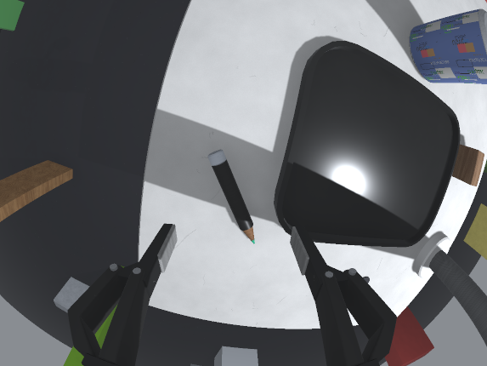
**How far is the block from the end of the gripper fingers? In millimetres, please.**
It measures 347 mm.

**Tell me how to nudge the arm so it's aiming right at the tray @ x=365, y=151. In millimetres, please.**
Move 133 mm right and 55 mm up to align with the tray.

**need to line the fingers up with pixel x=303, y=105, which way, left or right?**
From what I can see, right.

